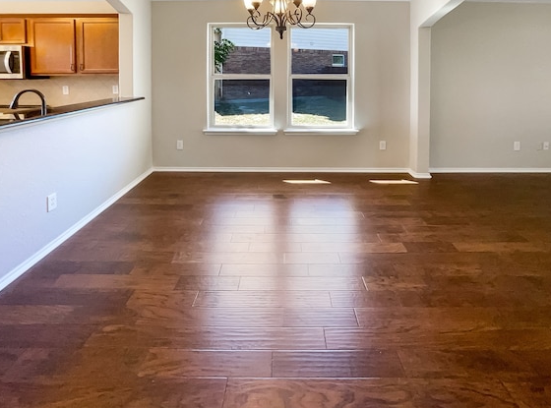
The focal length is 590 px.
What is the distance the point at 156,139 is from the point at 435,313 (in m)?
5.40

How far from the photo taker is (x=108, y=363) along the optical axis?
7.67ft

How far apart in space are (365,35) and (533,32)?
2075mm

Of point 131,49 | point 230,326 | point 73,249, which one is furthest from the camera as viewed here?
point 131,49

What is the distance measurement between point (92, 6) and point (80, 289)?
16.6 ft

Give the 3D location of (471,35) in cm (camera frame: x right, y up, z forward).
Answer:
(243, 208, 739)

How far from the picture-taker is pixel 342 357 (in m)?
2.42

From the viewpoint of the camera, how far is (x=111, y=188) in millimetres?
5556

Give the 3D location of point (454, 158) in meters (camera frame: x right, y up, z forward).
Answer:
(2.29, 0.58, 7.65)

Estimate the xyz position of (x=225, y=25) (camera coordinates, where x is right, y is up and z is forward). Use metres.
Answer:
(-0.62, 2.24, 7.46)

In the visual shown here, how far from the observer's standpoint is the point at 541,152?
7645mm

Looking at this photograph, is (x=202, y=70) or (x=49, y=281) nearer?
(x=49, y=281)

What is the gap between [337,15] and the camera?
736 cm

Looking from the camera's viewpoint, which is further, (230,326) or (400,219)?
(400,219)

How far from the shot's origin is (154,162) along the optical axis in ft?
25.1

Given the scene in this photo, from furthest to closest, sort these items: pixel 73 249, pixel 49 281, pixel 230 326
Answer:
1. pixel 73 249
2. pixel 49 281
3. pixel 230 326

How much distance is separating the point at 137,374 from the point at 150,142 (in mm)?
5513

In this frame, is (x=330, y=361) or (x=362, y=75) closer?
(x=330, y=361)

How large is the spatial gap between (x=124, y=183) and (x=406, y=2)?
13.3 ft

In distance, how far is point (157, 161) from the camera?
7.66 meters

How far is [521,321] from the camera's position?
2784 mm

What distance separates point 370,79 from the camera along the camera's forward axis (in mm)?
7463

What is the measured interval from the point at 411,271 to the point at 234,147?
447 cm
